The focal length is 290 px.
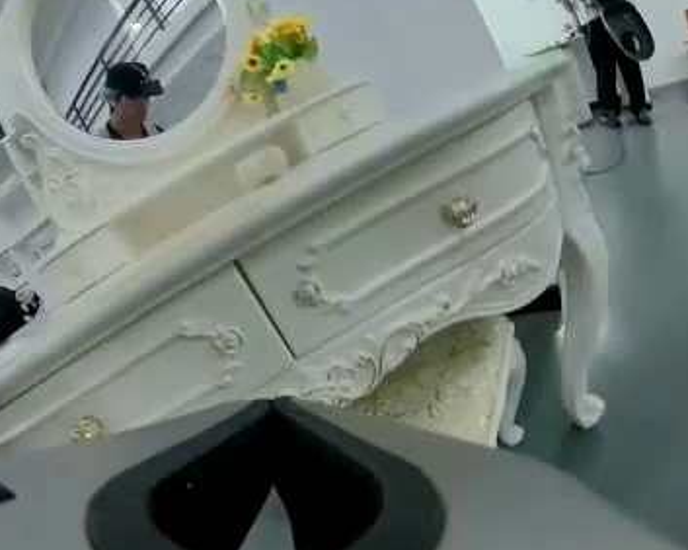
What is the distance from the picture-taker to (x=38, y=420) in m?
0.186

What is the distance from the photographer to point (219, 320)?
0.237 metres

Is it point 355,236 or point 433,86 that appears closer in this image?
point 355,236

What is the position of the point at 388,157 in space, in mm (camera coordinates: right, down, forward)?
(39, -94, 233)

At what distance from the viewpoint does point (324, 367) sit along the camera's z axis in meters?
0.291

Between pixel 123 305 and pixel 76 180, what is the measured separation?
468 mm

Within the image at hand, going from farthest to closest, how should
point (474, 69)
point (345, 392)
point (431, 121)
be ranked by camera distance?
point (474, 69)
point (345, 392)
point (431, 121)

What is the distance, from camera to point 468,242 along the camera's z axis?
0.983 feet

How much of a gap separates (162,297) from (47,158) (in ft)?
1.776

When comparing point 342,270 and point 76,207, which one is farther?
point 76,207

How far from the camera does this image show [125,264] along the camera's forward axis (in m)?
0.424

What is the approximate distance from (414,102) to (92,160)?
731mm

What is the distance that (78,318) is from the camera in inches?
7.18

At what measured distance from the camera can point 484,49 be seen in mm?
626

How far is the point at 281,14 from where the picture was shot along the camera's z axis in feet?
1.644

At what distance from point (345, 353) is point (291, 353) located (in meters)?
0.055

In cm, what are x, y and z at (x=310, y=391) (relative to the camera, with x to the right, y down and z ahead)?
(-3.0, 11.6, 28.6)

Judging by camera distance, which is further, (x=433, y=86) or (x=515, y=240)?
(x=433, y=86)

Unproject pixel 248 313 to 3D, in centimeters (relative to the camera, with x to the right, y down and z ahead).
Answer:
(-8.2, 3.4, 24.7)

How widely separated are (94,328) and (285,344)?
172 mm

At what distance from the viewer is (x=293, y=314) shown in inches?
10.47

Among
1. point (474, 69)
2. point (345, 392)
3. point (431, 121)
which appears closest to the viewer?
point (431, 121)

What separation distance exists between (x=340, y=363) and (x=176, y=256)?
18.7 centimetres
